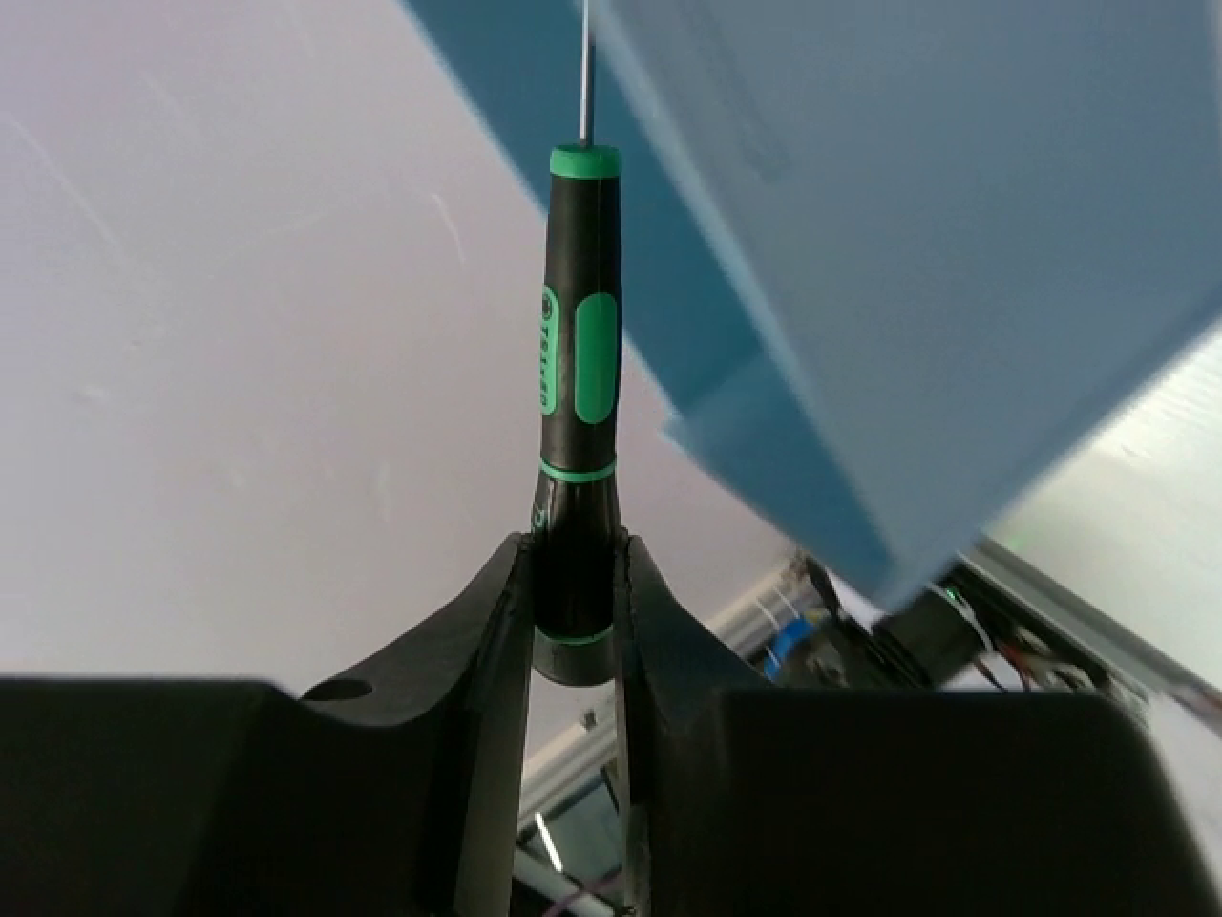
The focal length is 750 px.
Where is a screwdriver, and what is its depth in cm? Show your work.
Position in the image: (575, 520)
Edges: (541, 342), (621, 343)
Size in pixels = √((621 − 541)² + (343 − 342)²) = 80 px
Real size ≈ 1.3 cm
Depth = focal length × real size ÷ size in pixels = 750 × 1.3 ÷ 80 = 12.2 cm
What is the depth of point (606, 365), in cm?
11.7
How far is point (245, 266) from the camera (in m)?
0.51
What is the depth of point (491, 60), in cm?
12.8
